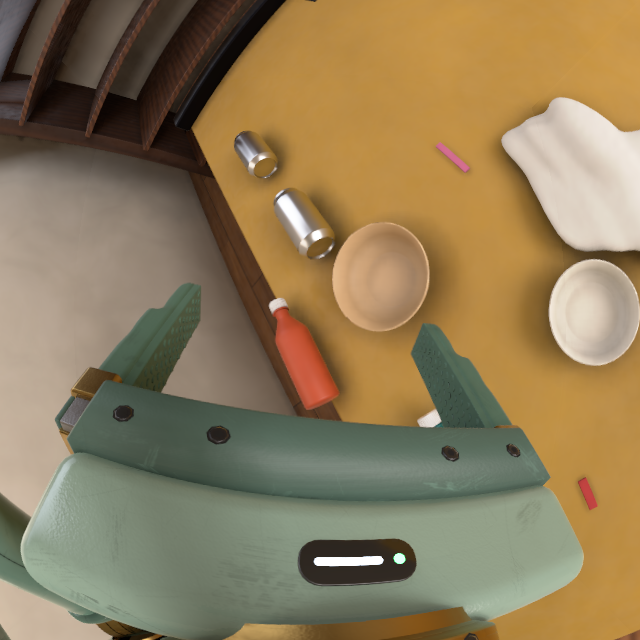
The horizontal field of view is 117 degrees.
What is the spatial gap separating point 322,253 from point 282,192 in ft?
0.39

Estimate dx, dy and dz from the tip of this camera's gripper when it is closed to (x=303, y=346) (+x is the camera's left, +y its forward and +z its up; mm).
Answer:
(21, 304, -38)

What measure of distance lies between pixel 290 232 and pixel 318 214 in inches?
1.96

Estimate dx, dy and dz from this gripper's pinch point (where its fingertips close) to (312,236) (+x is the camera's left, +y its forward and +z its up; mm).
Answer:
(7, 275, 118)

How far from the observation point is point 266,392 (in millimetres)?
1503

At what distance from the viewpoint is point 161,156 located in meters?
1.36

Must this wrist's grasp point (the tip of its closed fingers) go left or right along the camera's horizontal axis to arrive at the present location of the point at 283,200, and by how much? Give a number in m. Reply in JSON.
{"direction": "left", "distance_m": 0.053}

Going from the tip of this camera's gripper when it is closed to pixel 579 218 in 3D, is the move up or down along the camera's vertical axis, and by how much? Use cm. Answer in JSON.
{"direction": "up", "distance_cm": 10.7}

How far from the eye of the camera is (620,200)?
19.7 cm

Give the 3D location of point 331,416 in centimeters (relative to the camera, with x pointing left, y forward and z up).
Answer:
(-5.3, 140.2, -44.7)

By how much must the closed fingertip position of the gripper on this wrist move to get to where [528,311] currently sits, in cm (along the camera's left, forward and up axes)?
(-24.0, 14.9, 1.0)

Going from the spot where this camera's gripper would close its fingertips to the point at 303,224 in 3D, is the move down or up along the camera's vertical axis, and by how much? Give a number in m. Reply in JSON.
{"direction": "up", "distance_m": 0.138}

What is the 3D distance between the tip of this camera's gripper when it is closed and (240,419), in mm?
95

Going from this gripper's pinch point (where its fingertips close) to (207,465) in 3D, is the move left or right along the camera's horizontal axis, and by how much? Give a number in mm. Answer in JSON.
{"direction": "left", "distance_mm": 16}

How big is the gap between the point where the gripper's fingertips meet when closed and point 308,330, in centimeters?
33.3

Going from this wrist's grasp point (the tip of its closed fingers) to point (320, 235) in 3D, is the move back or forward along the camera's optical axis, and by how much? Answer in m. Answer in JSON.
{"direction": "forward", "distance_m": 0.276}

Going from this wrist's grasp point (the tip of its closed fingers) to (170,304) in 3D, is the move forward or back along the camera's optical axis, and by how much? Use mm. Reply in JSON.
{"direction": "back", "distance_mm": 34}

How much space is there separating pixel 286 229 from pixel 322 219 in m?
0.06

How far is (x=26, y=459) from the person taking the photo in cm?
60.2

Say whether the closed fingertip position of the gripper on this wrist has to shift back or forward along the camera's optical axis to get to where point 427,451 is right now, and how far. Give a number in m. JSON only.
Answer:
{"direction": "back", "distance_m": 0.090}
